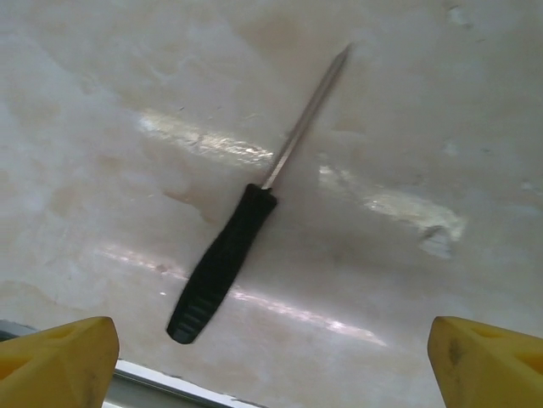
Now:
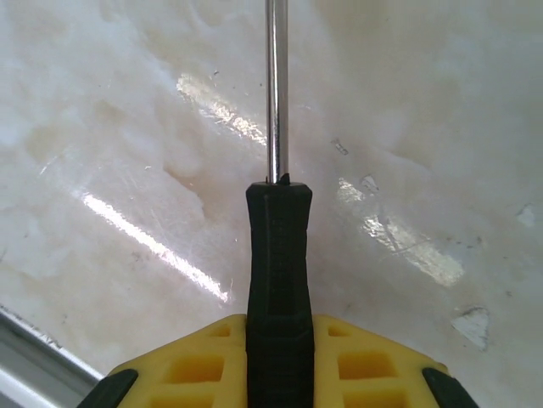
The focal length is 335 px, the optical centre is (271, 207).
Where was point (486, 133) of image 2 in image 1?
[399, 93]
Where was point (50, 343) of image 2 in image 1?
hidden
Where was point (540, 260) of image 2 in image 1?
[471, 178]
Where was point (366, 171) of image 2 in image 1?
[317, 149]
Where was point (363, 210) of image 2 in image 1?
[324, 179]
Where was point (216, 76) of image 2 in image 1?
[182, 111]
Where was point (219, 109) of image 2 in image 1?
[192, 135]
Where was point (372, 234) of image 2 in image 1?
[337, 196]
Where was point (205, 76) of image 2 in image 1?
[174, 114]
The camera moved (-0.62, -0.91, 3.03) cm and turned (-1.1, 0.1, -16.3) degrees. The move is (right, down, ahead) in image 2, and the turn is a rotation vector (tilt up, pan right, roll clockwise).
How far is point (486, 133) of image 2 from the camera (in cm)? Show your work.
In image 1: (399, 93)
Lens distortion: small
Corrected for the turn = (399, 93) rotated by (1.1, -0.1, 16.3) degrees = (427, 127)
Shift in x = 427 − 486 = -59 px
Pixels from centre = 427 − 271 = 156 px
Depth = (focal length × move right − pixels from centre × move ahead) / shift = (335 × (-0.62) − 156 × 3.03) / (-59) = (-207.7 − 472.68) / (-59) = -680.38 / (-59) = 11.5 cm
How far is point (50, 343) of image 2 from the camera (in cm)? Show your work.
In image 1: hidden, so can't triangulate
Depth by eye ≈ 13.4 cm
